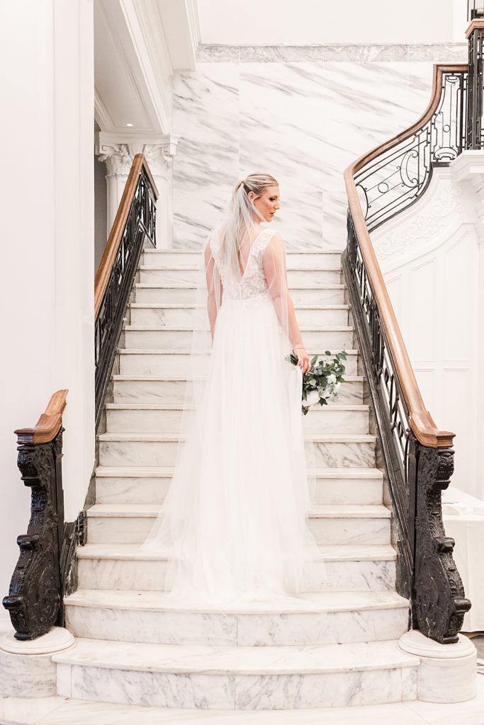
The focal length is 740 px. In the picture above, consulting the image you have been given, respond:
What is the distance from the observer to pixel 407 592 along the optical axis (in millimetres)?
3795

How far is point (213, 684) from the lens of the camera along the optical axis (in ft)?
10.9

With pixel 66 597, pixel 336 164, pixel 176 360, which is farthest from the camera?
pixel 336 164

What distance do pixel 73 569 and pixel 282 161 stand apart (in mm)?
7027

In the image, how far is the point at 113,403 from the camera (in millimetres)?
5223

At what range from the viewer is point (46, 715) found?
3.23 meters

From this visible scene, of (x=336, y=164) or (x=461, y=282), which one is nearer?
(x=461, y=282)

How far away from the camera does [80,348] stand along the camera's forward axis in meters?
4.06

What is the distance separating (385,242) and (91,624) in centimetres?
506

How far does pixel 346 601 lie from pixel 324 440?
1.30 m

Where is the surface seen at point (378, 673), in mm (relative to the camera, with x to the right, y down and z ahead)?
(621, 1414, 3377)

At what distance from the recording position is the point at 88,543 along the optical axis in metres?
4.26

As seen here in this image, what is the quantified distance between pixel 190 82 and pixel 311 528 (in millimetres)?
7212

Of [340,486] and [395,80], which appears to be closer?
[340,486]

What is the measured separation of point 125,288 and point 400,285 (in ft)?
9.27

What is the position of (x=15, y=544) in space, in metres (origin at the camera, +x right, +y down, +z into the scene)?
(-1.17, 0.94, 3.84)

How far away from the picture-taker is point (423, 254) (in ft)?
24.3

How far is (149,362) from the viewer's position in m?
5.80

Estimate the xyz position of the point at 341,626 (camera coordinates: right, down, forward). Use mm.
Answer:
(486, 1297, 3645)

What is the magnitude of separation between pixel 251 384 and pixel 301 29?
7.33 metres

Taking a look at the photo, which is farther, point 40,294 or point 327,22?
point 327,22

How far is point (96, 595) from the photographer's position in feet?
12.5

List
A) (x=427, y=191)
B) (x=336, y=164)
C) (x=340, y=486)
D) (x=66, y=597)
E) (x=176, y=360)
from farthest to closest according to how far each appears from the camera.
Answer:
1. (x=336, y=164)
2. (x=427, y=191)
3. (x=176, y=360)
4. (x=340, y=486)
5. (x=66, y=597)
